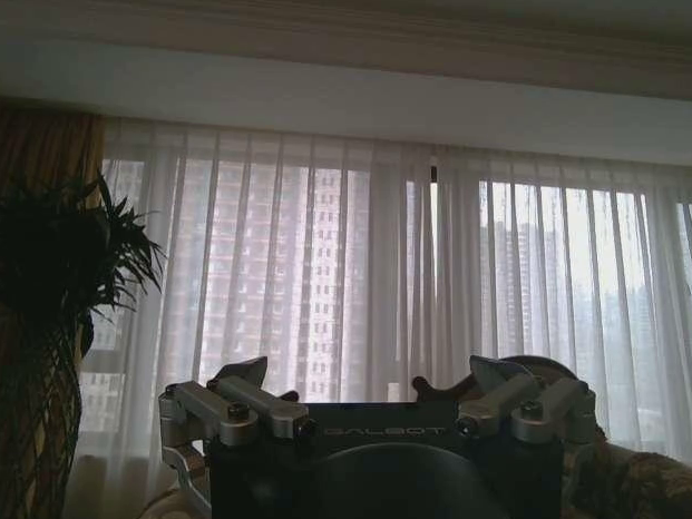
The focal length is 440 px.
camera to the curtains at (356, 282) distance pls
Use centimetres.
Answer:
Estimated at 248.5 centimetres.
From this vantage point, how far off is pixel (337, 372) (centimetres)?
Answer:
237.7 centimetres.
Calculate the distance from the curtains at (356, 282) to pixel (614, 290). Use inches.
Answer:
About 62.4 inches, straight-line.
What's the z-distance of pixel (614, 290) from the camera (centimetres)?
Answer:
Its depth is about 264.6 centimetres.
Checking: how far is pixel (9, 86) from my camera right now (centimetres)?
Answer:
Depth: 206.9 centimetres.
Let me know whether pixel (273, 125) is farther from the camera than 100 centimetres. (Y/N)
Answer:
Y.
